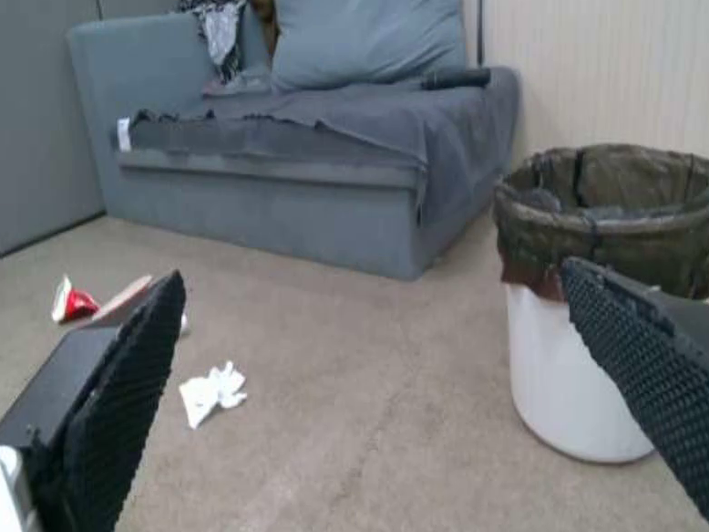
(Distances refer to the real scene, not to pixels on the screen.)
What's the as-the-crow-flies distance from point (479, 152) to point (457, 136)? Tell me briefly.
0.232 metres

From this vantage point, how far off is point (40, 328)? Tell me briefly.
It's roughly 1.024 metres from the lens.

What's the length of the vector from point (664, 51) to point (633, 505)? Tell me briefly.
Approximately 1.178 metres.

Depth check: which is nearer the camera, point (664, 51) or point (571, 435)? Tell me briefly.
It looks like point (571, 435) is nearer.

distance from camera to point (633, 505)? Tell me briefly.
About 0.505 metres from the camera.

